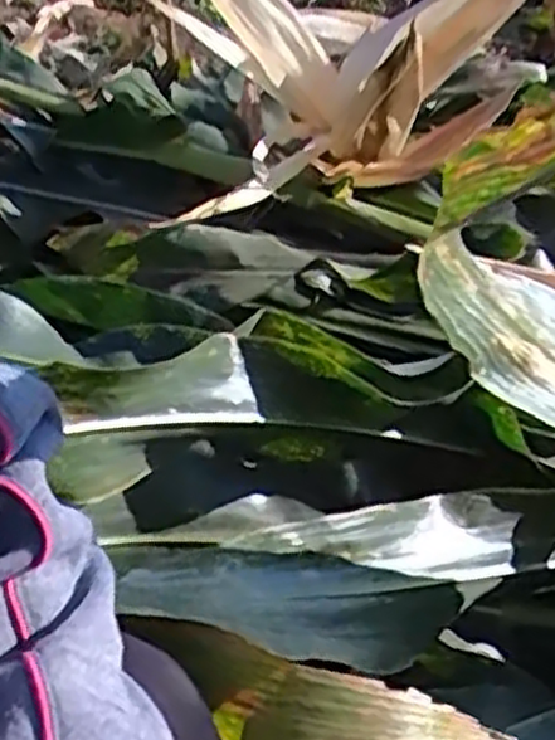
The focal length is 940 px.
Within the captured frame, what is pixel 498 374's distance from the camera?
0.343m

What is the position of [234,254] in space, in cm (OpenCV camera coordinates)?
(-3.6, -9.6, 78.0)

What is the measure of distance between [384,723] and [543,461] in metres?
0.270

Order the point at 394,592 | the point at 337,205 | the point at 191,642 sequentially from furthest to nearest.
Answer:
the point at 337,205 → the point at 394,592 → the point at 191,642

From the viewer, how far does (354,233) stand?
0.919 meters

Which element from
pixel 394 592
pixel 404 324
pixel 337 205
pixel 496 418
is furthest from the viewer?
pixel 337 205

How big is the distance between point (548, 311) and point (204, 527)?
0.872 ft

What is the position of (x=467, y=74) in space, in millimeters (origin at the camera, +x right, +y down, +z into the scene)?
(386, -601, 1950)

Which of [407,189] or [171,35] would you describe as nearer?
[407,189]

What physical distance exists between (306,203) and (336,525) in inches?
19.75

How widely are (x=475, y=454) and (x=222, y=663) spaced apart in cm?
28.1

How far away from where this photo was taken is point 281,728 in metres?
0.392

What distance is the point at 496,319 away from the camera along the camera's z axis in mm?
334

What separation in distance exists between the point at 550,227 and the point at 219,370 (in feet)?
1.654

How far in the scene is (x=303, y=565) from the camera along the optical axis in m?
0.491

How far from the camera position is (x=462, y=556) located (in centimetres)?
57.9

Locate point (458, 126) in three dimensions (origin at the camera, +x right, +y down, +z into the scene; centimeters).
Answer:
(17.9, -24.1, 94.6)

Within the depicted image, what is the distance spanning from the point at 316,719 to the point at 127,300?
393mm

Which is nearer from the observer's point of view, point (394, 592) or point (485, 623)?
point (394, 592)

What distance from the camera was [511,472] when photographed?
1.988 feet

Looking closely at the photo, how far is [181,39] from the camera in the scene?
7.086ft

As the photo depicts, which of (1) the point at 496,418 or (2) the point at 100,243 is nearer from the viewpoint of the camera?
(1) the point at 496,418

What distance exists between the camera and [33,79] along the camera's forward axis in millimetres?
1164
